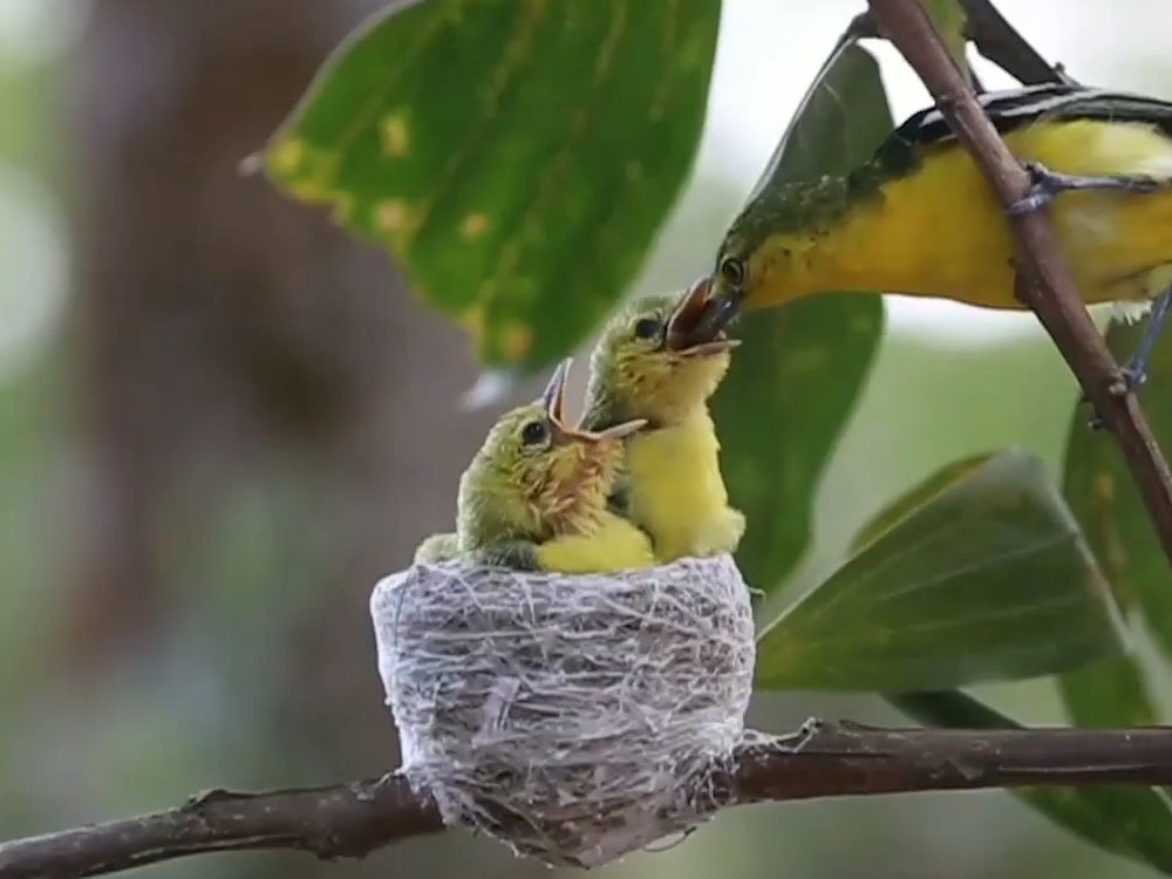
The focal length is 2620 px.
closest to cam between the yellow bird at pixel (1087, 186) and the green leaf at pixel (803, 342)? Return JSON.
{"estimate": "yellow bird"}

For this image, is the camera closer to the spot at (355, 117) or not, when compared with the spot at (679, 536)? Return JSON.
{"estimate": true}

Find the distance between the spot at (517, 717) and the camera. Report lengths in cm. No need to be exact. Return JSON.
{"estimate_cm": 45}

